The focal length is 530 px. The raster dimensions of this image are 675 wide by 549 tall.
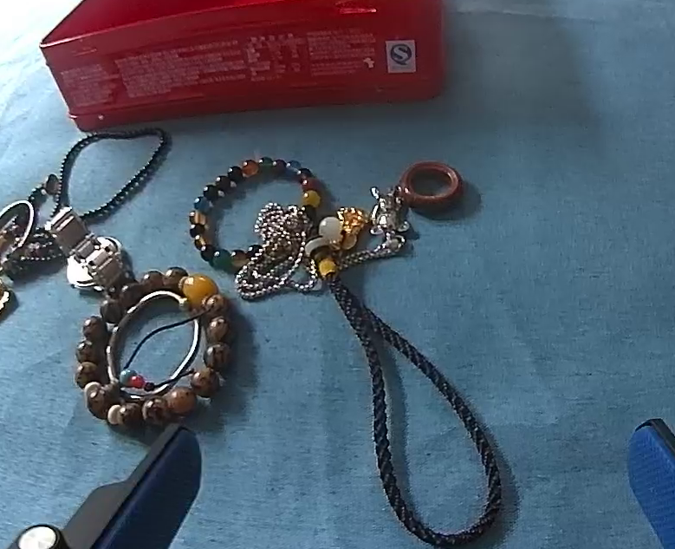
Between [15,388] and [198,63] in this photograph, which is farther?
[198,63]

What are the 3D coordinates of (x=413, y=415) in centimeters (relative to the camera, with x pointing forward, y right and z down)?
(18.3, 2.6, 5.0)

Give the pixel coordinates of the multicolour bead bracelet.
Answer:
(250,212)

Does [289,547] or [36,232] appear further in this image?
[36,232]

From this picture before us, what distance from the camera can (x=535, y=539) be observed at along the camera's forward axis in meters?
0.15

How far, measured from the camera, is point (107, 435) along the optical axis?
0.19m

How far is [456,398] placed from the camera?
18.2 centimetres

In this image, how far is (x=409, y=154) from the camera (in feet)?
0.85

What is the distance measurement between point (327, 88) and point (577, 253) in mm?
161

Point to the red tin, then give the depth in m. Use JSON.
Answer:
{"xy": [276, 30], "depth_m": 0.258}

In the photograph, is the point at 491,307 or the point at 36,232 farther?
the point at 36,232

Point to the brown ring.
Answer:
[431, 191]

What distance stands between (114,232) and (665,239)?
270mm

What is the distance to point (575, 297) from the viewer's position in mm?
200

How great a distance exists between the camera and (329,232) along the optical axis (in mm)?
224

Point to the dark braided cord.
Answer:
(424,429)

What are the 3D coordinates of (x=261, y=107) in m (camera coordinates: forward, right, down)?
(0.299, -0.046, -0.097)

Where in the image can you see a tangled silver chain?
[285, 256]

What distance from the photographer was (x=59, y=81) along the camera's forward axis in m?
0.29

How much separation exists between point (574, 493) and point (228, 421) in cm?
12.7

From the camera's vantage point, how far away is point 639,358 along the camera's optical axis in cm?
18.0

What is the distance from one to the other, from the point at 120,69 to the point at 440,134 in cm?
19.2

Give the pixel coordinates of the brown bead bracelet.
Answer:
(151, 347)
